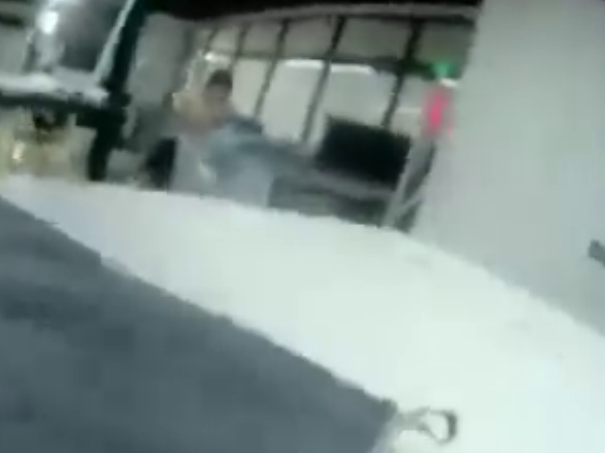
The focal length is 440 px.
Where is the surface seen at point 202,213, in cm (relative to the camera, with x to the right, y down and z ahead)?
(-14.2, -2.0, 61.4)

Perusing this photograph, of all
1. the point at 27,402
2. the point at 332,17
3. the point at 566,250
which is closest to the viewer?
the point at 27,402

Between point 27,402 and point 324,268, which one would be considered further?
point 324,268

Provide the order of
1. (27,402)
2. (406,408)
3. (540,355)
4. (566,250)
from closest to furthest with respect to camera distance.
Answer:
(27,402) → (406,408) → (540,355) → (566,250)

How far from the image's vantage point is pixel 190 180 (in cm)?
253.6

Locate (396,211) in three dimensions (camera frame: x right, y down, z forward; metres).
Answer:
(0.619, -0.108, 2.846)

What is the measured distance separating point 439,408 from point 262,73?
5.34 metres

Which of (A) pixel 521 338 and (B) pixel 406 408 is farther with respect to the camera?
(A) pixel 521 338

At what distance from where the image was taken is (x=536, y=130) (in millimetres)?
2394

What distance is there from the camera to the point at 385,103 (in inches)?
157.95

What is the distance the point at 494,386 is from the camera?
13.47 inches

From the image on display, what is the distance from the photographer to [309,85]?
4.70 m

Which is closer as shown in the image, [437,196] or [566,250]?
[566,250]

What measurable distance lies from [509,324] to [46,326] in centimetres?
57.3

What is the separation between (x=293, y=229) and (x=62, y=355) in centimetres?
52.9

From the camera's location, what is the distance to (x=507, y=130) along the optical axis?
2.52 metres

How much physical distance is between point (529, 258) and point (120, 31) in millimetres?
2523

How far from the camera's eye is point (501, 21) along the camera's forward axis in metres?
2.52

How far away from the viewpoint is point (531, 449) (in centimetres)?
25.0

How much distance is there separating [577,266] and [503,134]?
0.93 metres

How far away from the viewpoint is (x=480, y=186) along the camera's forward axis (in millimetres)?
2623

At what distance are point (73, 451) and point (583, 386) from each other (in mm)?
517

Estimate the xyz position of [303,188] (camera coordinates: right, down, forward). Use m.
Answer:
(0.008, -0.212, 2.431)
